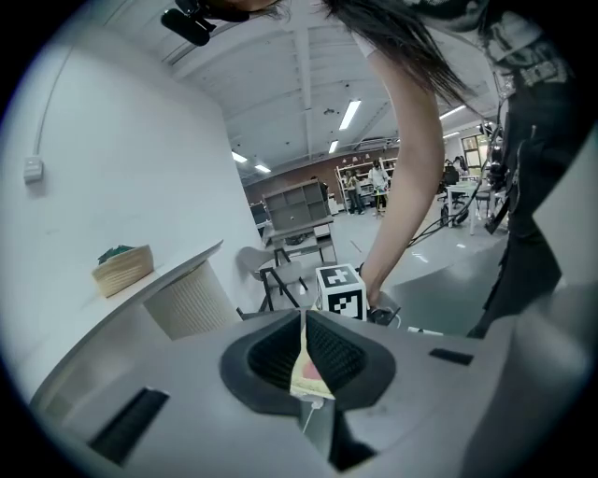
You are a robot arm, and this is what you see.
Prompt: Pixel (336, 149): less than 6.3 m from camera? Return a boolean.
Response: true

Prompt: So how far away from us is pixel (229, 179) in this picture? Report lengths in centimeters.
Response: 155.1 cm

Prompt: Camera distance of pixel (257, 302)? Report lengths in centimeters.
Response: 150.5 cm

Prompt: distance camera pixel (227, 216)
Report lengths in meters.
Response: 1.379 m

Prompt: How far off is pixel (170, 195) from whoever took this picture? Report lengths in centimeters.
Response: 73.9 cm

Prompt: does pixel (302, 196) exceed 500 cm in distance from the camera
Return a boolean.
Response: false

